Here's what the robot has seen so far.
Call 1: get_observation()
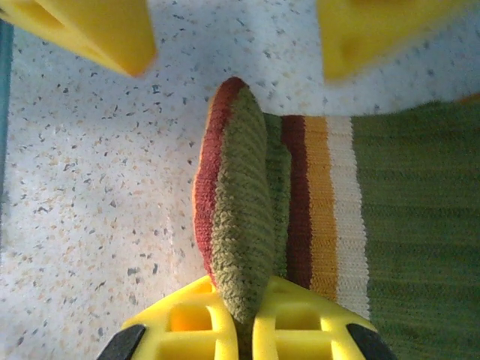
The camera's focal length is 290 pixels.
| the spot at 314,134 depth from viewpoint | 12.1 cm |
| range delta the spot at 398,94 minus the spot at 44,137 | -3.1 cm |
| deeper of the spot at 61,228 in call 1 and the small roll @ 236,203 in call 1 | the spot at 61,228 in call 1 |
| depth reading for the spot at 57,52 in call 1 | 16.5 cm |
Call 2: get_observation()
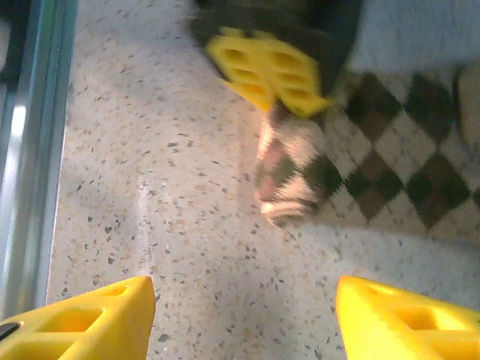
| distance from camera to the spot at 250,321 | 14.0 cm |
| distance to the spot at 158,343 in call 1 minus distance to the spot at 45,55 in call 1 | -10.9 cm |
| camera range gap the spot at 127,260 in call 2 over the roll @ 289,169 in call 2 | 2.6 cm |
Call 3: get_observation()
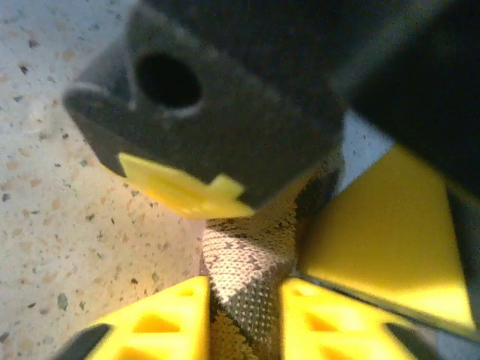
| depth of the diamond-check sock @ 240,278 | 8.5 cm |
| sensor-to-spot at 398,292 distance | 6.1 cm |
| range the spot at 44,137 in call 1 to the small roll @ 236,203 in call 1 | 12.8 cm |
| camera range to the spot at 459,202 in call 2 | 14.6 cm |
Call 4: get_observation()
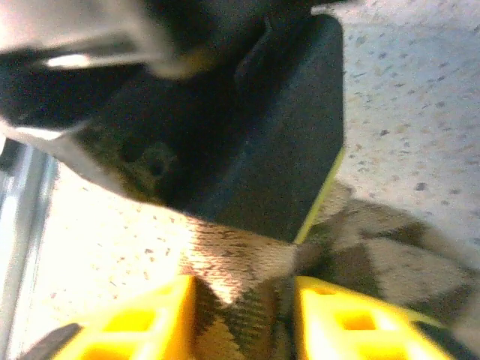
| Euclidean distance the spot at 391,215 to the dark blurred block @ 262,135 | 8.7 cm |
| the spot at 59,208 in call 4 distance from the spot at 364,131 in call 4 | 16.9 cm |
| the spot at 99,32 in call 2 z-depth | 19.7 cm |
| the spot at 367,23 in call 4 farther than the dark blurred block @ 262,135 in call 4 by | 9.3 cm |
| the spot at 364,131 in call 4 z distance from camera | 13.2 cm |
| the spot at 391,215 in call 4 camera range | 11.8 cm |
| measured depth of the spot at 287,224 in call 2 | 15.1 cm |
